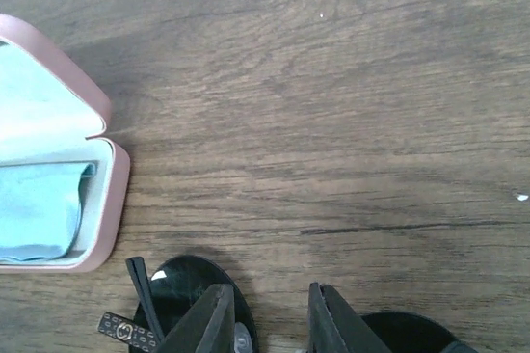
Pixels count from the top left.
Question: Which one is the hand closer to, the case lid or the pink case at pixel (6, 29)?
Answer: the pink case

Question: What depth would a depth sensor at the camera report for the light blue cloth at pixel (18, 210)?
Answer: 206mm

Question: Does the end effector need a leftward or rightward shift to align with the light blue cloth?
Answer: left

